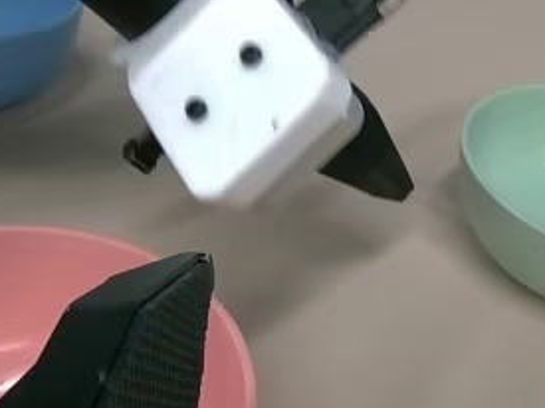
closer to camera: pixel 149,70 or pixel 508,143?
Pixel 149,70.
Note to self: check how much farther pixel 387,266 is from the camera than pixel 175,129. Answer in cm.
12.4 cm.
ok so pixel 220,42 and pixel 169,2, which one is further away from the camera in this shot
Pixel 169,2.
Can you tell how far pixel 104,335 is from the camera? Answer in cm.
7.5 cm.
